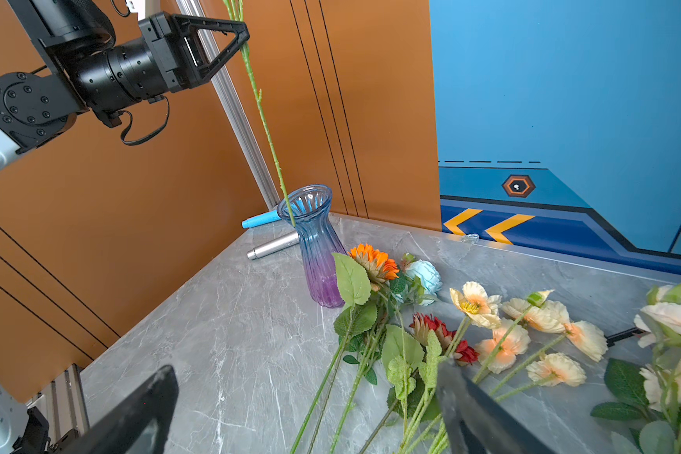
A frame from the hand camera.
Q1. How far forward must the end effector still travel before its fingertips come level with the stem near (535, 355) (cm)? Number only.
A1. 18.6

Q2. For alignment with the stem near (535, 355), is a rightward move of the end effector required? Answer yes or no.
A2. Yes

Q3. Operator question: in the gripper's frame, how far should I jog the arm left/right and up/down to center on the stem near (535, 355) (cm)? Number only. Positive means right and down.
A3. [30.7, 21.4]

